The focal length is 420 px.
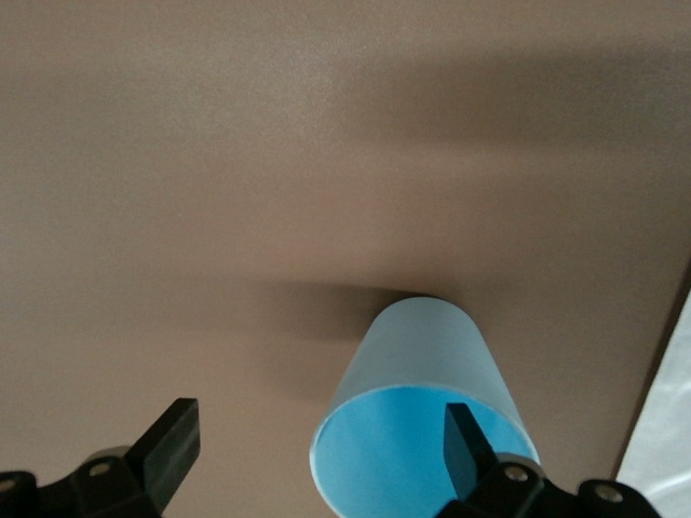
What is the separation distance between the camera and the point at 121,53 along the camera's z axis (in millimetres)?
187

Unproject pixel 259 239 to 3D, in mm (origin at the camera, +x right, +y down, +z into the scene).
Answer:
(-44, -12, 209)

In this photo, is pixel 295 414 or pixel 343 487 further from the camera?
pixel 295 414

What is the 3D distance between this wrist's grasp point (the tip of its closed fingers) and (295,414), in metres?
0.09

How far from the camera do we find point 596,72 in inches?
6.26

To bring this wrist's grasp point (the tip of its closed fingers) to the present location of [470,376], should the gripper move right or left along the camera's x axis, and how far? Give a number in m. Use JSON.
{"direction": "right", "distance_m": 0.051}

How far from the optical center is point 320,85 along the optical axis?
17.8 cm

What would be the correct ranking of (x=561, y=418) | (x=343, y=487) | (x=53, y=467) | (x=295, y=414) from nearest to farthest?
(x=343, y=487)
(x=561, y=418)
(x=295, y=414)
(x=53, y=467)

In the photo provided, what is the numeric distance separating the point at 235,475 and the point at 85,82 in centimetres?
24.3

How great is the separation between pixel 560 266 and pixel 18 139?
272mm

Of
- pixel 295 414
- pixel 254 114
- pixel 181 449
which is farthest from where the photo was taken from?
pixel 295 414

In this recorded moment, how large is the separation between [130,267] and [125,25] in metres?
0.12

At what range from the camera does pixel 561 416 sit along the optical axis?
216mm

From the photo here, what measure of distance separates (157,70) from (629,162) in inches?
8.13

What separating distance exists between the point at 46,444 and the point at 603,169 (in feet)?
1.25

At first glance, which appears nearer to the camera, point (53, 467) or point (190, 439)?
point (190, 439)

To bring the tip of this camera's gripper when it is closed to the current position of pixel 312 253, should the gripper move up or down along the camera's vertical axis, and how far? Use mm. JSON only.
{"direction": "up", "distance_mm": 67}

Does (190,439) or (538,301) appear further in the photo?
(538,301)

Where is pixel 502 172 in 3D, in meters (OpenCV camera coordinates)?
(0.066, -0.039, 0.178)

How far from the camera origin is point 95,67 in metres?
0.19

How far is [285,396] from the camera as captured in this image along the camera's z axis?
0.24 meters

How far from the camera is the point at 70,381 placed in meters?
0.27

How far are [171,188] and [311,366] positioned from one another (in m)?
0.12

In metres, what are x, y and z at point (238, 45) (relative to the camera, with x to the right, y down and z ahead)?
(-0.047, -0.093, 0.177)

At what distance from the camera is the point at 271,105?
0.604ft

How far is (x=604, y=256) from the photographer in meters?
0.18

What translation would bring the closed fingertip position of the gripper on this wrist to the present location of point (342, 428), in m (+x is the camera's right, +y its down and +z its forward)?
(0.008, 0.007, 0.010)
